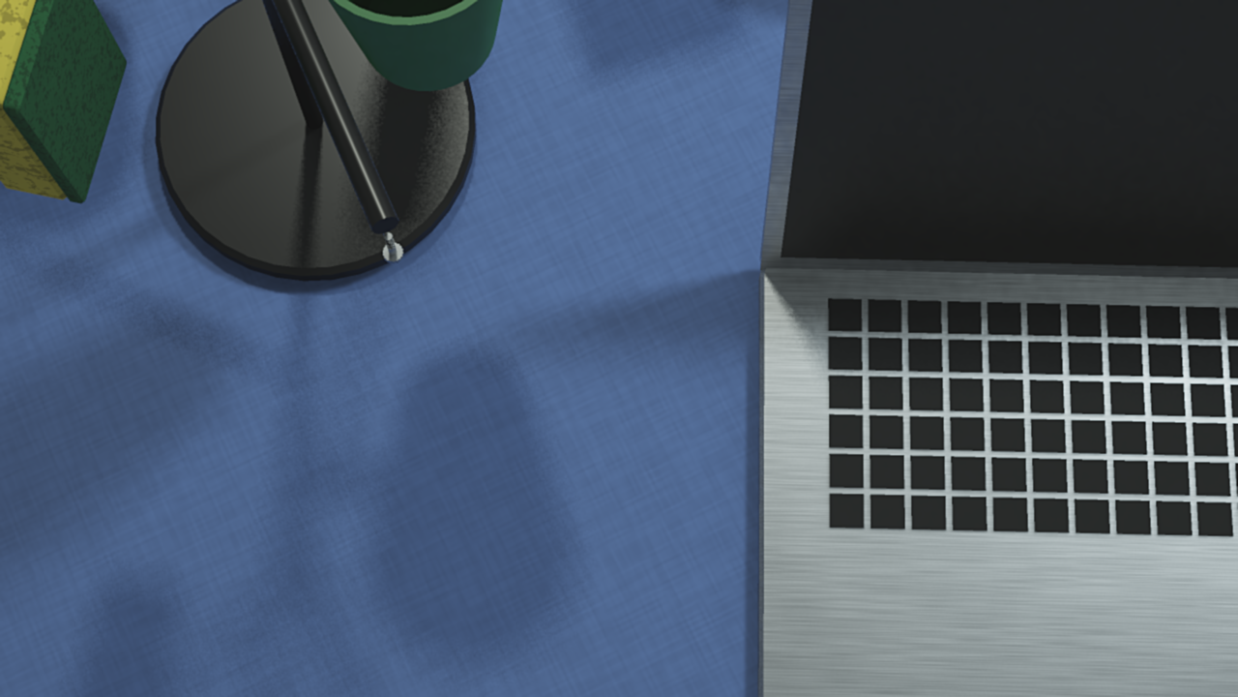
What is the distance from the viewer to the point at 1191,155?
930 mm

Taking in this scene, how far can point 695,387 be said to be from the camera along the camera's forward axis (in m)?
1.00

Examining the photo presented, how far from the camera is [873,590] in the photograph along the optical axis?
960mm

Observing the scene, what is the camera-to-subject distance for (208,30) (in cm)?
103.3

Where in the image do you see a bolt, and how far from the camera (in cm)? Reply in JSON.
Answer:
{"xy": [392, 250], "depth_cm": 73.5}

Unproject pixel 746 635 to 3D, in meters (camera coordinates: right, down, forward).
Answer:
(0.059, 0.133, 0.965)

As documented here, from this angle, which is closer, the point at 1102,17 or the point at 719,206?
the point at 1102,17

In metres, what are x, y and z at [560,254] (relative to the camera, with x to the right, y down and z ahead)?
(-0.028, -0.046, 1.017)

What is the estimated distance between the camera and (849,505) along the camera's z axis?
0.97 metres

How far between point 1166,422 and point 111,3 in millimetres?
559

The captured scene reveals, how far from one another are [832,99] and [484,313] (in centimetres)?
20.9

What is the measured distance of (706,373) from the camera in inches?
39.38

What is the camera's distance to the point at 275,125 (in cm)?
101.9

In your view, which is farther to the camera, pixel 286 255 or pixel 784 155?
pixel 286 255

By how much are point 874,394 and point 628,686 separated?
179mm

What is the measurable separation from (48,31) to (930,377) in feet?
1.51

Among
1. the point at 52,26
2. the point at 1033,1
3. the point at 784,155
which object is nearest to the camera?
the point at 52,26

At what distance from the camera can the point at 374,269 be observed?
1014mm
